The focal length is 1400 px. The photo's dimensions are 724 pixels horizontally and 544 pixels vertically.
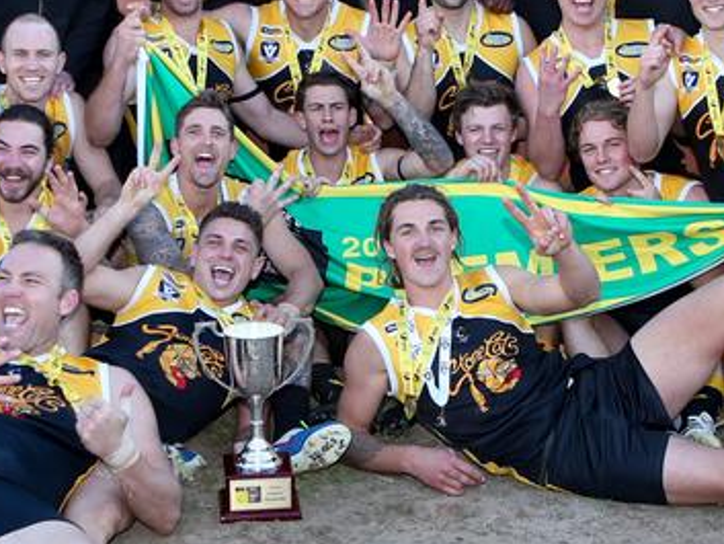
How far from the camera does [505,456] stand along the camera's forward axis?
5.12m

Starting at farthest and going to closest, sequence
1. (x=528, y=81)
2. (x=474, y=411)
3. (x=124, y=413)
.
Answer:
(x=528, y=81), (x=474, y=411), (x=124, y=413)

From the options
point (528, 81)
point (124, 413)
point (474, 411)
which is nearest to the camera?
point (124, 413)

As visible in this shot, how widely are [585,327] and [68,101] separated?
8.36ft

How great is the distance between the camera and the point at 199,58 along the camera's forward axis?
21.3 ft

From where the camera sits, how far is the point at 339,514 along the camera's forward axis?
5.07 meters

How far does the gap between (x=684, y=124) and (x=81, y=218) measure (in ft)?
8.52

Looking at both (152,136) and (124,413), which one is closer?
(124,413)

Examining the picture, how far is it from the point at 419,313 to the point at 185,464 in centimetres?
109

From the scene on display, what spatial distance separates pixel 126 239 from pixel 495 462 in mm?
1972

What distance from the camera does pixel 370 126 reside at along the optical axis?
652 centimetres

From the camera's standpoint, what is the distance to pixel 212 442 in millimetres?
5937

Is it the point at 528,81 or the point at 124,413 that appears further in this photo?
the point at 528,81

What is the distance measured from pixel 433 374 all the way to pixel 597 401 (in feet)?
1.97

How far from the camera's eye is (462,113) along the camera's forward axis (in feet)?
20.3

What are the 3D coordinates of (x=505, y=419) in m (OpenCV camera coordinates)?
(0.52, 0.53, 5.08)

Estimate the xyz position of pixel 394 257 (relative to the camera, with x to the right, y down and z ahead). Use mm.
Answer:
(122, -54, 5234)

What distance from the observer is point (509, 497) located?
16.9 ft

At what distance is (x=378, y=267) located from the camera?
617cm

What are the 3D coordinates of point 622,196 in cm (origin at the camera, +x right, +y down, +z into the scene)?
(112, -33, 601)

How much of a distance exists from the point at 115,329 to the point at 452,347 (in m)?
1.31

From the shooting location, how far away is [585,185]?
6.41 meters
